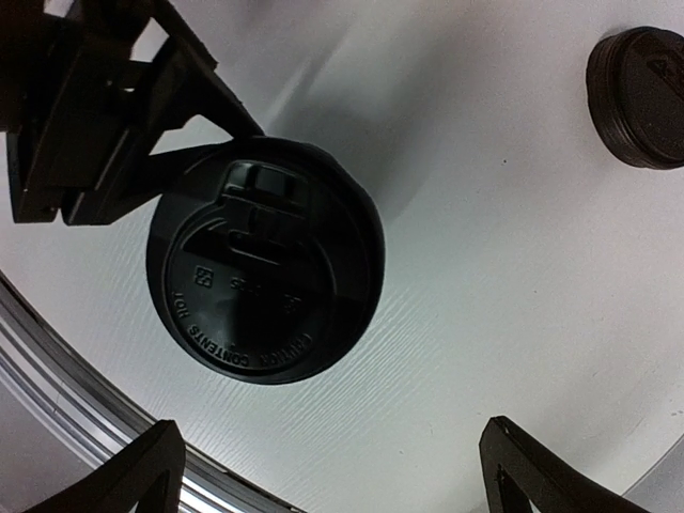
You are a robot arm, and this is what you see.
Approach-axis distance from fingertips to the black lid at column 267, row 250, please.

4.6 cm

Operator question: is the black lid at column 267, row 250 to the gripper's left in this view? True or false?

True

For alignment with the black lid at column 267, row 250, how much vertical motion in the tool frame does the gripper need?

3.8 cm up

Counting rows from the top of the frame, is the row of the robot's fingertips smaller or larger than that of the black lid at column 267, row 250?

Larger

